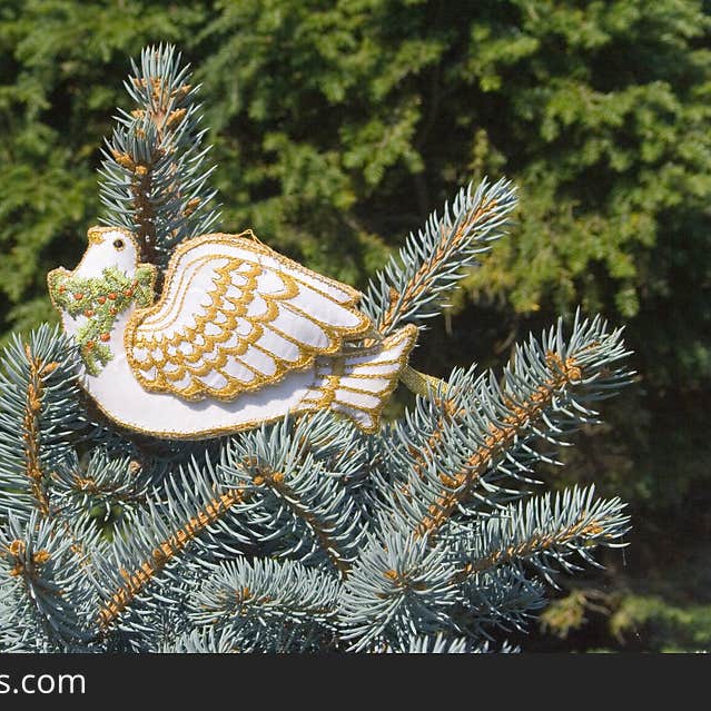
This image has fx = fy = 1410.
Compute the real length of the white dove ornament. (Unit: cm) Answer in JSON. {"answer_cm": 15.3}
What is the depth value of the white dove ornament? (Unit: cm) Answer in JSON. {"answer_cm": 60.2}
